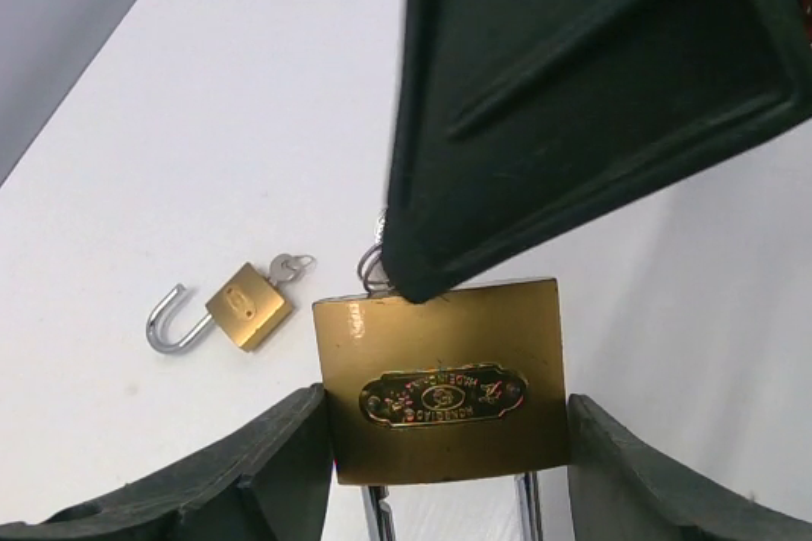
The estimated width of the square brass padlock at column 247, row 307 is 0.04m.
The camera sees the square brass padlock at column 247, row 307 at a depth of 0.36m.
